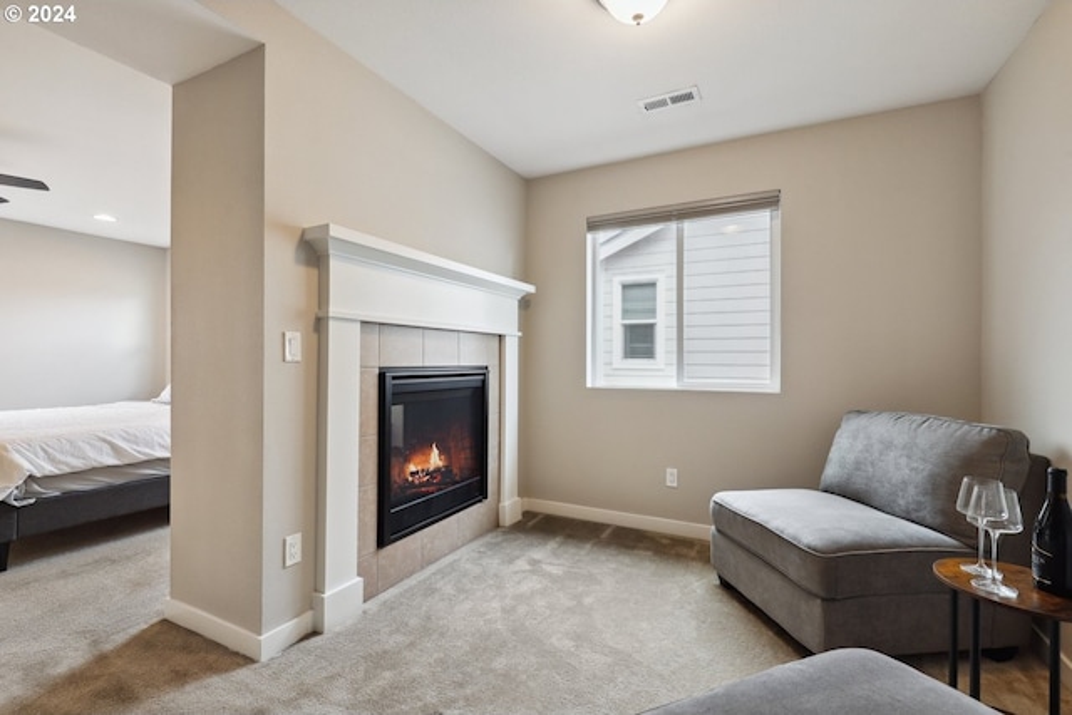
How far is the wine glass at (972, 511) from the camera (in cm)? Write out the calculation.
Opposite edges: (982, 478), (965, 572)
True span ≈ 28.9 cm
Span in the image = √((982 − 965)² + (572 − 478)²) = 96 px
Focal length ≈ 490 px
Depth = focal length × true span ÷ span in the image = 490 × 28.9 ÷ 96 = 147.5 cm
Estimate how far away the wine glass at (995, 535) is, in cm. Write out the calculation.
Opposite edges: (1015, 491), (988, 592)
True span ≈ 30.3 cm
Span in the image = √((1015 − 988)² + (592 − 491)²) = 105 px
Depth = focal length × true span ÷ span in the image = 490 × 30.3 ÷ 105 = 141.4 cm
